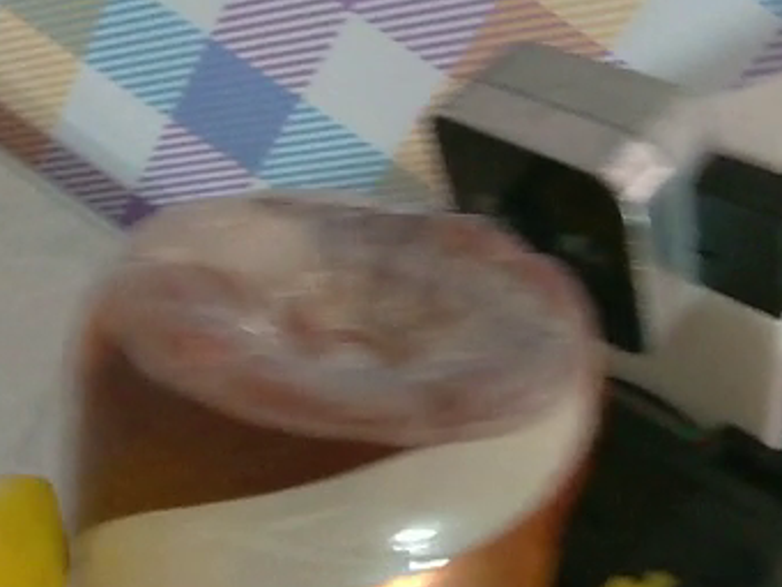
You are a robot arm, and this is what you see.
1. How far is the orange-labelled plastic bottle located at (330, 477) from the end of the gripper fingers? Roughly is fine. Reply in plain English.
22 mm.
